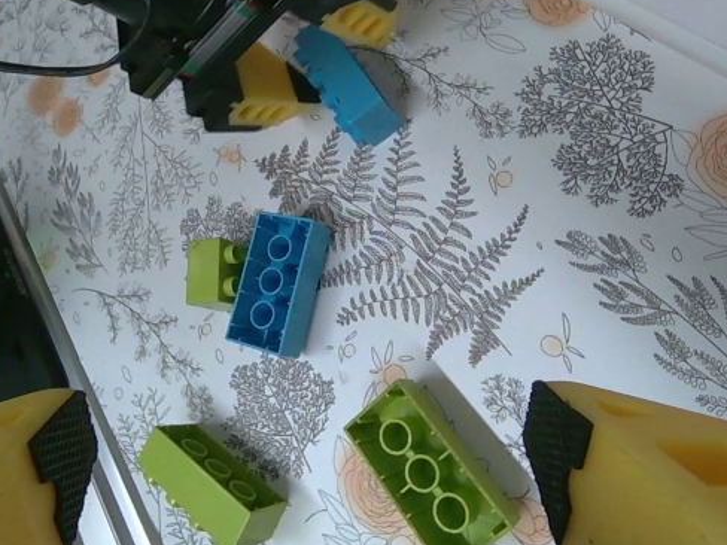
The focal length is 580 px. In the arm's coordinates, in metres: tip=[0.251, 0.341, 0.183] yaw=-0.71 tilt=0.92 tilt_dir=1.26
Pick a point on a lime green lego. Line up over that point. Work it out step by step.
Lime green lego: at (230, 504)
Going straight down, the gripper lands at: (497, 416)
Gap right in the picture ~ -0.107 m
Gap up in the picture ~ -0.032 m
Picture right, in the arm's axes = (cos(yaw), sin(yaw)) = (cos(-0.71), sin(-0.71)) = (0.758, -0.652)
Picture up, in the arm's axes = (-sin(yaw), cos(yaw)) = (0.652, 0.758)
Move = gap right * picture right + gap up * picture up = -0.107 * (0.758, -0.652) + (-0.032) * (0.652, 0.758) = (-0.102, 0.046) m
New position = tip + move = (0.251, 0.341) + (-0.102, 0.046) = (0.149, 0.387) m
Length of the move = sqrt((-0.102)**2 + 0.046**2) = 0.112 m
Lined up to begin with (within 0.02 m)? 0.112 >= 0.02, so no
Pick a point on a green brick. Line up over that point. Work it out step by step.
Green brick: at (216, 259)
Going straight down, the gripper lands at: (497, 416)
Gap right in the picture ~ -0.116 m
Gap up in the picture ~ 0.073 m
Picture right, in the arm's axes = (cos(yaw), sin(yaw)) = (cos(-0.71), sin(-0.71)) = (0.758, -0.652)
Picture up, in the arm's axes = (-sin(yaw), cos(yaw)) = (0.652, 0.758)
Move = gap right * picture right + gap up * picture up = -0.116 * (0.758, -0.652) + 0.073 * (0.652, 0.758) = (-0.040, 0.131) m
New position = tip + move = (0.251, 0.341) + (-0.040, 0.131) = (0.211, 0.472) m
Length of the move = sqrt((-0.040)**2 + 0.131**2) = 0.137 m
Lined up to begin with (within 0.02 m)? 0.137 >= 0.02, so no
